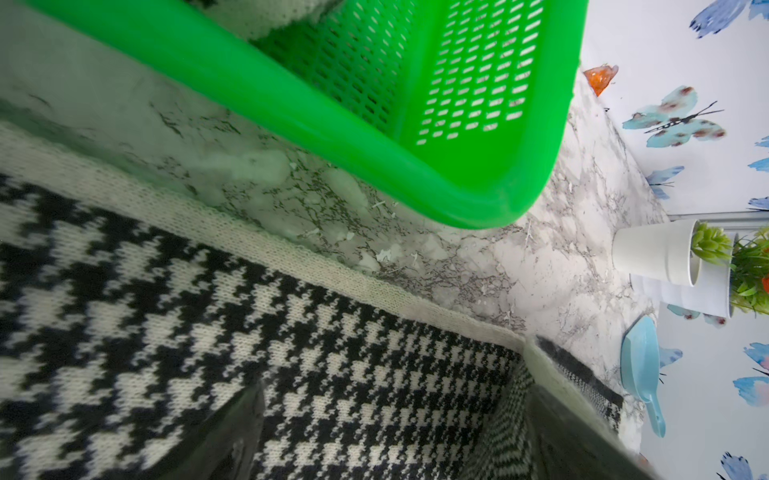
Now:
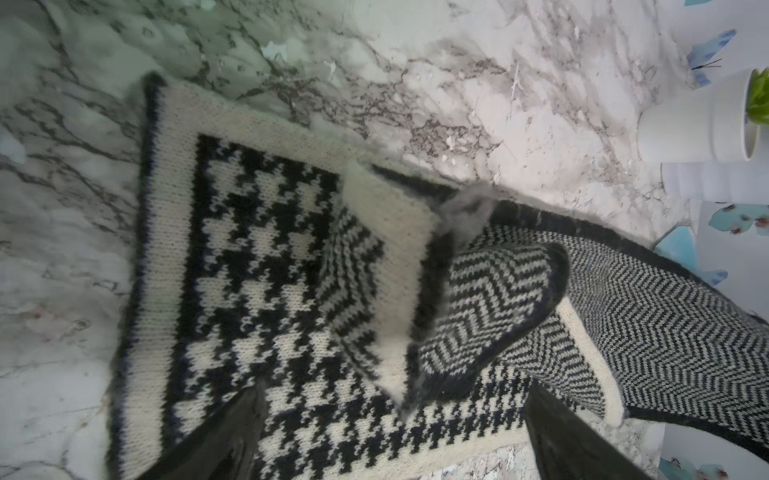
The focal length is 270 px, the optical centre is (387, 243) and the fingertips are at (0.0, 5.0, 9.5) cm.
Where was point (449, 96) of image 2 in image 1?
[485, 256]
